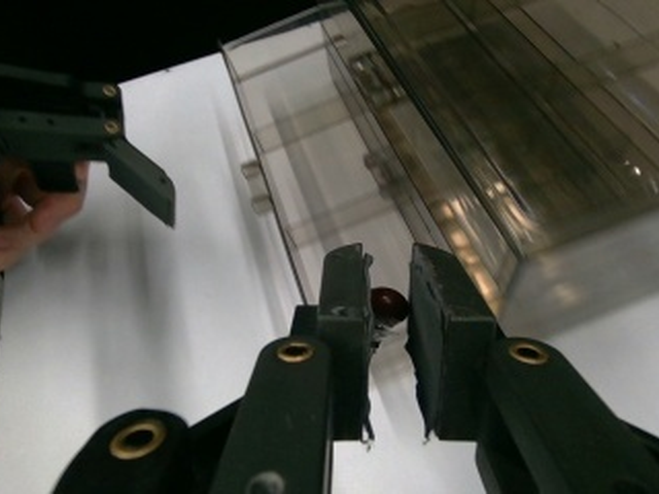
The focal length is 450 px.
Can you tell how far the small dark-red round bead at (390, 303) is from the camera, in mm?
96
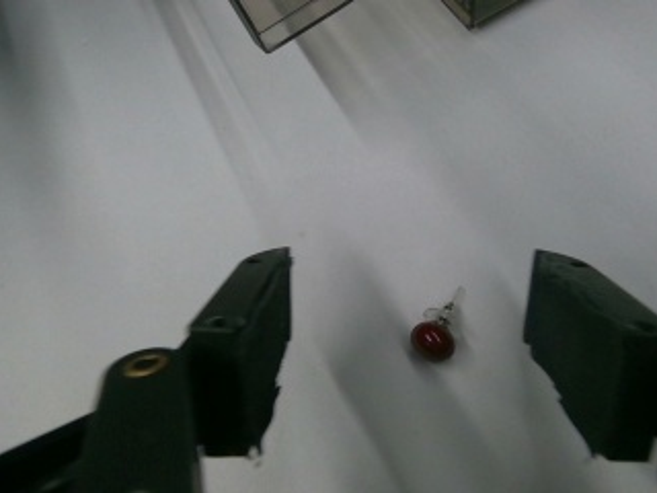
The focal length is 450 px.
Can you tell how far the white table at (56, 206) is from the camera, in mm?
166
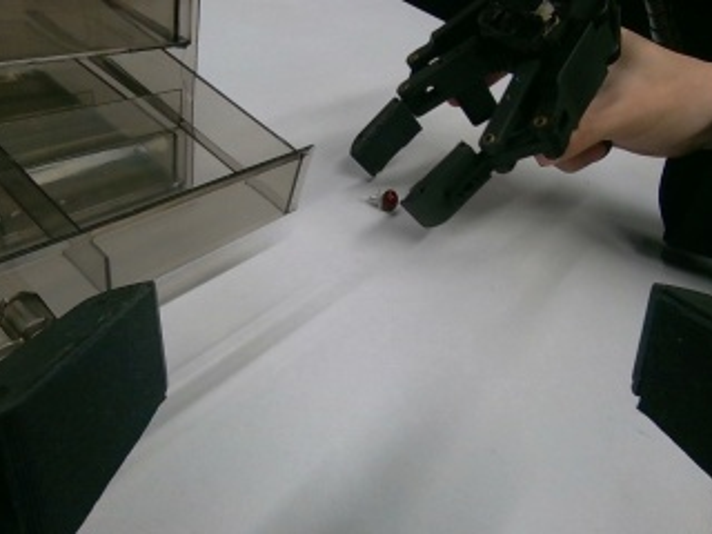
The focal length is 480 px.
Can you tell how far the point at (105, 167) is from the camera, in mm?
200
